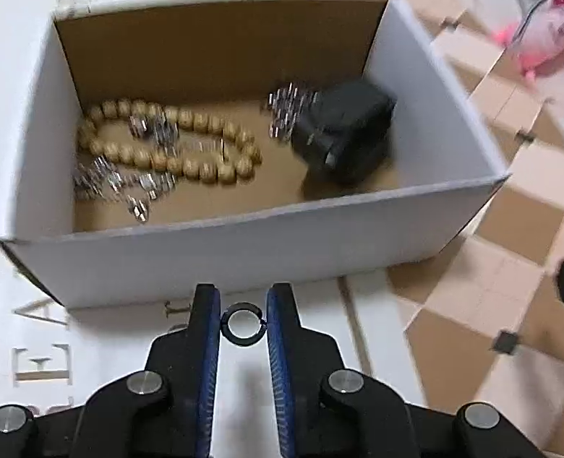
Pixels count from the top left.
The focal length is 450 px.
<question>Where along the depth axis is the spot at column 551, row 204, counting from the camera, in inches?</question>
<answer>It's about 9.5 in away.</answer>
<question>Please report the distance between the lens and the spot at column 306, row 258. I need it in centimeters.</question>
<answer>It's roughly 17.4 cm from the lens.</answer>
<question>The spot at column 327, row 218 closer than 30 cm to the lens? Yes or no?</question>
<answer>yes</answer>
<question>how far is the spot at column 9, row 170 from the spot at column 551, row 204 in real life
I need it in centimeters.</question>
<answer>That's roughly 28.5 cm.</answer>
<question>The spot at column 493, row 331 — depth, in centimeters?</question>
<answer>20.0 cm from the camera.</answer>
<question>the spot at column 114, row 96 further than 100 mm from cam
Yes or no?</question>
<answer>yes</answer>
